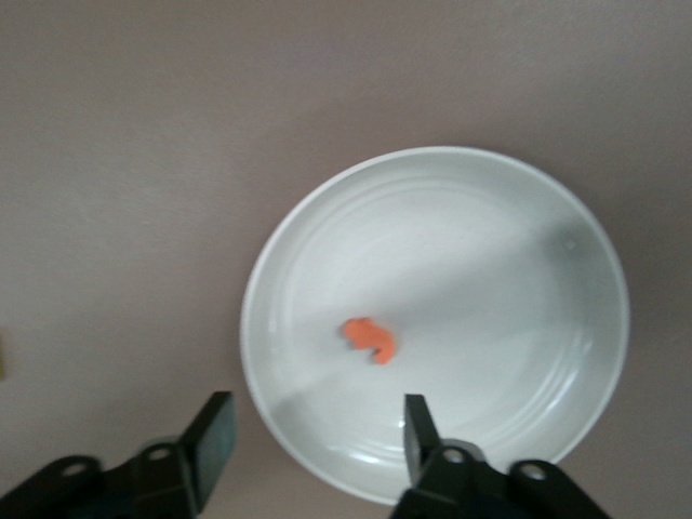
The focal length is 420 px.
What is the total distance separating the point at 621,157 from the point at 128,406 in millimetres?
317

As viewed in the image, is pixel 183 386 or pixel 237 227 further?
pixel 183 386

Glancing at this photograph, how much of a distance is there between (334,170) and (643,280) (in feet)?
0.603

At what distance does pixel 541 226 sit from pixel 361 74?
4.78 inches

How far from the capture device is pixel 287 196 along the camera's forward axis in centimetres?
22.7

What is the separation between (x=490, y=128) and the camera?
218 millimetres

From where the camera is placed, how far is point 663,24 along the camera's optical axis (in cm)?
20.7

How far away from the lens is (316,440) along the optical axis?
239mm

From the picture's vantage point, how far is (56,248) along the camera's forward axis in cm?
23.5

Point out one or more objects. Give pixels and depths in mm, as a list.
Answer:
- beige plate (520, 216): 217 mm

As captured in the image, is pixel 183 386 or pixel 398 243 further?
pixel 183 386

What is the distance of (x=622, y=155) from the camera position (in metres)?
0.220

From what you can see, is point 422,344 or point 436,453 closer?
point 436,453

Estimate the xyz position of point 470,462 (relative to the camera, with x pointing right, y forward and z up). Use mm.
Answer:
(32, 109, -53)

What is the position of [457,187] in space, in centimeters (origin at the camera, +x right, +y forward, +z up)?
(5.6, 21.5, 3.8)

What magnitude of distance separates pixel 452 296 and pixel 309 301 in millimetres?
79

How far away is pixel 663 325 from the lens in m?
0.238

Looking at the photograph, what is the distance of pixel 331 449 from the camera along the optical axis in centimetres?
24.2
